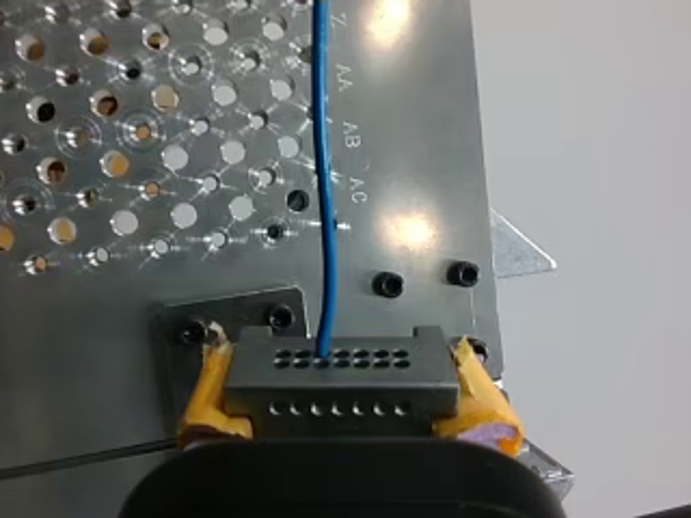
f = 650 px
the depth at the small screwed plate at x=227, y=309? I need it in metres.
0.226
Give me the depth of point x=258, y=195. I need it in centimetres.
23.0
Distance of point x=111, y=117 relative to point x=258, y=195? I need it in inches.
2.2
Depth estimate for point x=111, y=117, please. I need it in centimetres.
21.9
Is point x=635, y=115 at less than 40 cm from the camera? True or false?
true
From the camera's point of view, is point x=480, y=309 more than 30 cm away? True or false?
false
